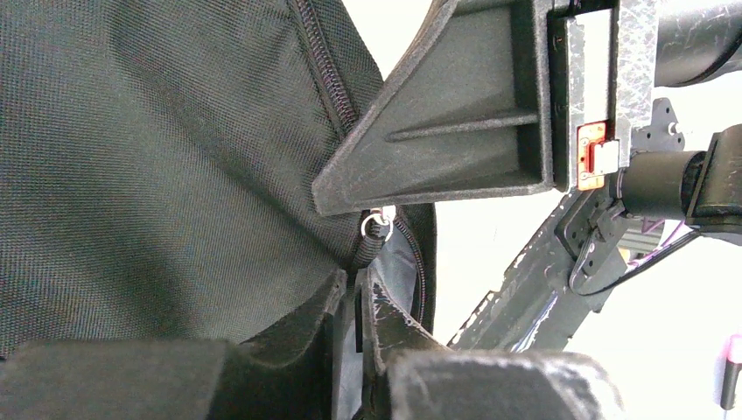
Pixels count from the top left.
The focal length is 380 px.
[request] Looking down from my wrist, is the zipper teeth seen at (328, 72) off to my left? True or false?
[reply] True
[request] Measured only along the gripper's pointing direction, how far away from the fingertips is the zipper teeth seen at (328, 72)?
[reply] Approximately 3.4 in
